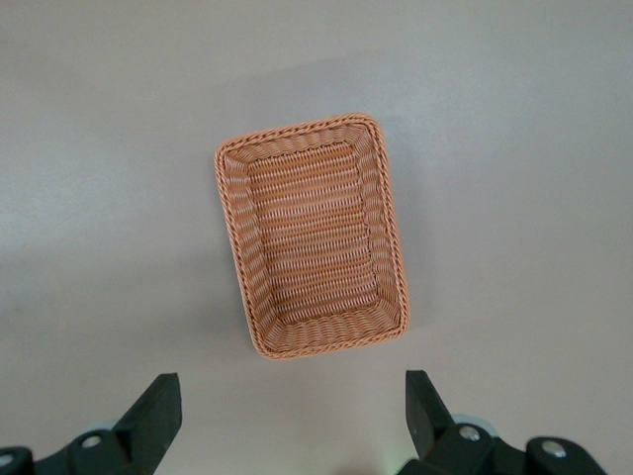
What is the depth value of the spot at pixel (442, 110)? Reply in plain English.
Depth: 23.2 inches.
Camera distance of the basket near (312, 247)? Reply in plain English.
Its depth is about 24.5 inches.
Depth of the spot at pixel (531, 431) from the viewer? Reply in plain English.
The depth is 26.1 inches.
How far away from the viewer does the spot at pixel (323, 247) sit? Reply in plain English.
About 24.5 inches.
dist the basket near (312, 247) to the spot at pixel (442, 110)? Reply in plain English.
Estimated: 11.6 inches.
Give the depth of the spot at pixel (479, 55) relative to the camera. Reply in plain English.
I'd estimate 22.7 inches.
